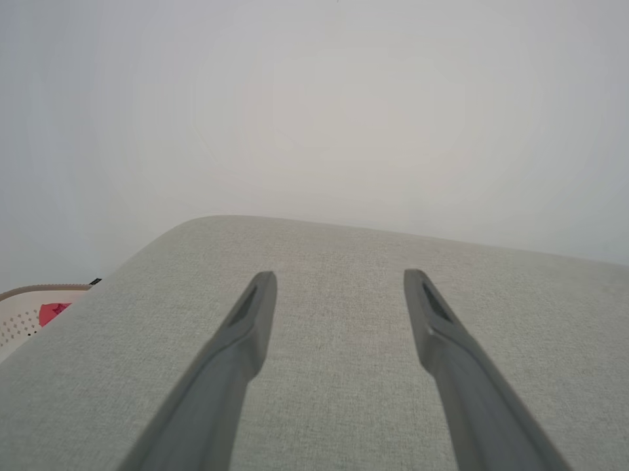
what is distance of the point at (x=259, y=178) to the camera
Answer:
0.695 meters
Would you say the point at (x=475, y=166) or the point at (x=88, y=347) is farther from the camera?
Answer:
the point at (x=475, y=166)
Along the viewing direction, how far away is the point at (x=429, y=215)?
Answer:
0.683 meters
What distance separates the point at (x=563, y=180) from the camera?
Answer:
0.605 meters
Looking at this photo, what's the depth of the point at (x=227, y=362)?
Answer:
0.076 meters
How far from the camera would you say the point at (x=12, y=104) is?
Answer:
0.641 meters
